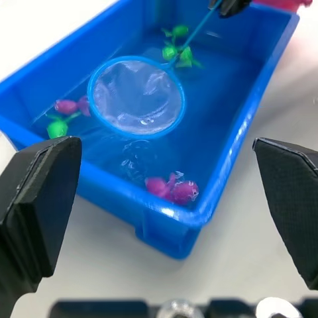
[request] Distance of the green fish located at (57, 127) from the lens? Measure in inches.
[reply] 9 in
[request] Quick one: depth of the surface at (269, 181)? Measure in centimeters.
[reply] 9 cm
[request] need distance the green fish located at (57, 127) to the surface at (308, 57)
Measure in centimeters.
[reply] 36 cm
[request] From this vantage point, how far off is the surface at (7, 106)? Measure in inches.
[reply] 8 in
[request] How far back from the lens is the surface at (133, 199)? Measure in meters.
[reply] 0.15 m
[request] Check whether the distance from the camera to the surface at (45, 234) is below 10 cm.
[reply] yes
